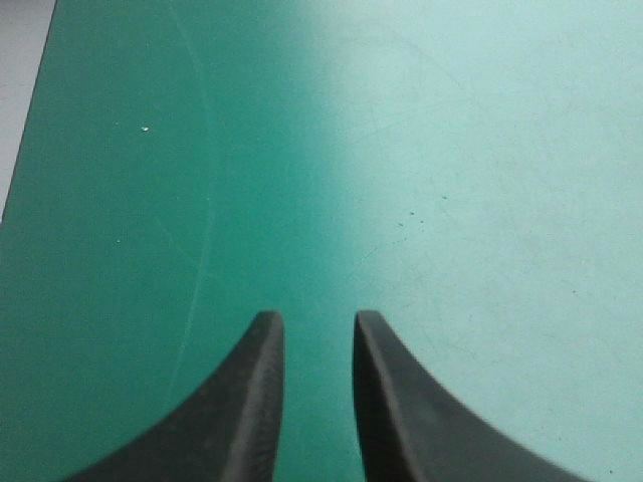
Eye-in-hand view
**Question:** I want to know how far pixel [290, 314] is from pixel [429, 243]. [inches]
**Answer:** 4.8

**Question:** does pixel [482, 25] sit closer to the lens than pixel [385, 406] does
**Answer:** No.

**Question:** How far is pixel [171, 289] from where the picture was taken, in inches?
**Answer:** 15.7

**Question:** need distance pixel [171, 289] to pixel [490, 455]
[inches]
**Answer:** 14.4

**Question:** At what distance from the camera does pixel [85, 66] appear, in inches?
**Answer:** 21.1

